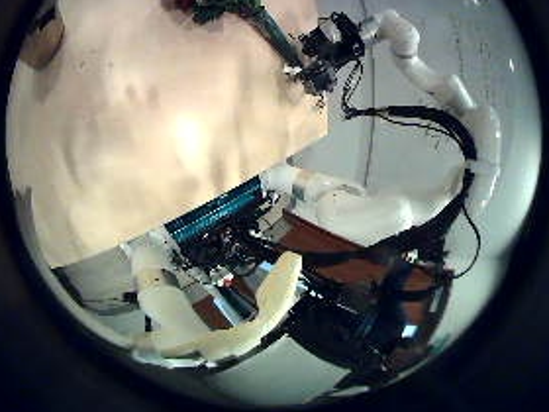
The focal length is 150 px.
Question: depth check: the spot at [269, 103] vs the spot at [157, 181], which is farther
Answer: Measured from the camera, the farther of the spot at [269, 103] and the spot at [157, 181] is the spot at [269, 103].

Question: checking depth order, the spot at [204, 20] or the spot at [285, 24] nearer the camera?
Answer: Between the spot at [204, 20] and the spot at [285, 24], the one that comes first in depth is the spot at [204, 20].

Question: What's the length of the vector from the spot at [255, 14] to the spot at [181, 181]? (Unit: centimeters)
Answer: Measured point to point, the spot at [255, 14] and the spot at [181, 181] are 43.2 cm apart.

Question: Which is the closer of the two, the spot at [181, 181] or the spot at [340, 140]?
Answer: Between the spot at [181, 181] and the spot at [340, 140], the one closer to the camera is the spot at [181, 181].

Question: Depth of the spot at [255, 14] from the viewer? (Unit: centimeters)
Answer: The range from the camera to the spot at [255, 14] is 13.8 cm.

